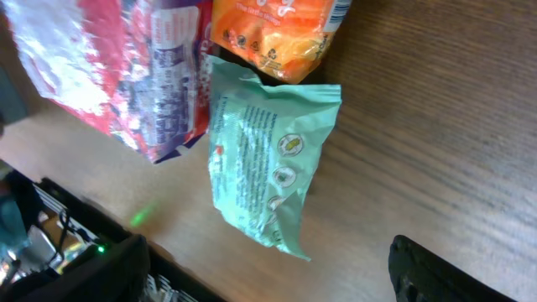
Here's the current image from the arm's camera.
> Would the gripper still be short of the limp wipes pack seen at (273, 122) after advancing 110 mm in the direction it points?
Nope
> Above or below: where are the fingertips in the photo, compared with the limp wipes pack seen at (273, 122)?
The fingertips appear below the limp wipes pack seen at (273, 122) in the photo.
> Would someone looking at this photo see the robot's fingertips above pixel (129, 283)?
Yep.
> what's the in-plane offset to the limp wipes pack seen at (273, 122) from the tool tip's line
Lining up the fingers on the limp wipes pack seen at (273, 122) means moving them 3 mm to the right and 30 mm up.
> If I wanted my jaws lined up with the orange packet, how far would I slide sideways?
To be in line with the orange packet, the fingertips should slide 5 mm to the right.
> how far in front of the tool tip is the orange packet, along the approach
The approach depth from the fingertips to the orange packet is about 55 mm.
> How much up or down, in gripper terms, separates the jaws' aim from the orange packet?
On the wrist cam picture, the orange packet is away from where the fingers aim, vertically, by 69 mm up.
